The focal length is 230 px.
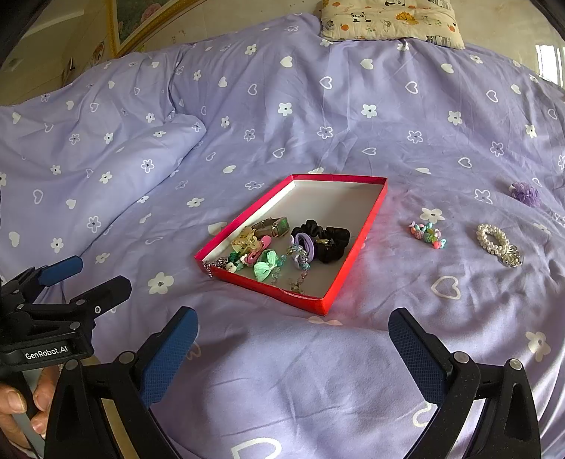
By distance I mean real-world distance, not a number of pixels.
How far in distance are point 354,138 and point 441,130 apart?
0.247 metres

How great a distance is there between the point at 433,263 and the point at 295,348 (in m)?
0.200

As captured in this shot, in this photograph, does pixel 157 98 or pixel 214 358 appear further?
pixel 157 98

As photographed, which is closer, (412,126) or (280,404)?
(280,404)

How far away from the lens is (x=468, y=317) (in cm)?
16.1

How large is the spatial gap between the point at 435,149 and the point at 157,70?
1.062 m

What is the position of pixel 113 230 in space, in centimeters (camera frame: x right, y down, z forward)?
(-44.3, -0.5, 48.5)

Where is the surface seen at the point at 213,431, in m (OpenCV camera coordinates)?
(-0.055, 0.151, 0.117)

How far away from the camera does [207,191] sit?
541 millimetres

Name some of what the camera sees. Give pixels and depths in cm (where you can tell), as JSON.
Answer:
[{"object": "pearl bracelet", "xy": [496, 242]}, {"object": "purple pompom tie", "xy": [526, 193]}, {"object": "black scrunchie", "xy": [332, 240], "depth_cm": 30.2}, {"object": "colourful bead bracelet", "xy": [429, 235]}, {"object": "patterned pillow", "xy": [391, 17]}, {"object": "shallow red box", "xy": [372, 213], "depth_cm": 30.9}]

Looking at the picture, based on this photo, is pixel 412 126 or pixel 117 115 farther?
pixel 117 115

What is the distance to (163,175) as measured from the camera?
666 millimetres

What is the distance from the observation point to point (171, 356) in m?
0.074

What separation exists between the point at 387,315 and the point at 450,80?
63.0 centimetres

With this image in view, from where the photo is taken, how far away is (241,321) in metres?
0.192

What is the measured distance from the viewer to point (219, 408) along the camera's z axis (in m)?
0.132

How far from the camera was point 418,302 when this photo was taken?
198 millimetres

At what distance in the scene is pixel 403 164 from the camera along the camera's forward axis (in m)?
0.436
